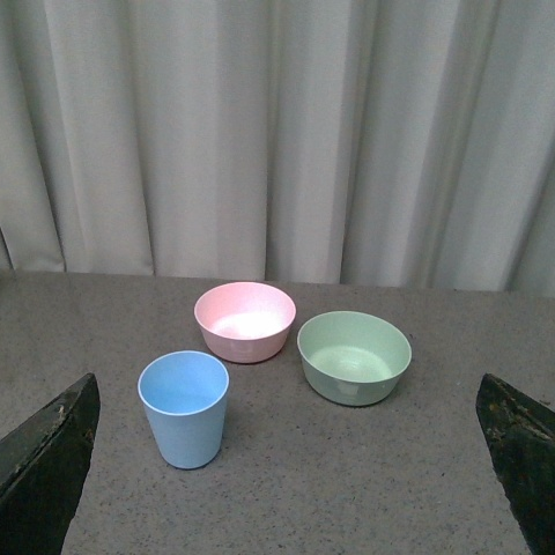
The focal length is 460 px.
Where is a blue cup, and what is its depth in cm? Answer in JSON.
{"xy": [183, 386], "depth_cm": 44.1}
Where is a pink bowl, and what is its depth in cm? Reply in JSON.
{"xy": [244, 317], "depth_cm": 61.0}
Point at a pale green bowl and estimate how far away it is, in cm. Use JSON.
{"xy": [357, 355], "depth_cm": 54.0}
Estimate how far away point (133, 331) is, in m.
0.591
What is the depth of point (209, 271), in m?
0.714
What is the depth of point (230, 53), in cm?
53.4
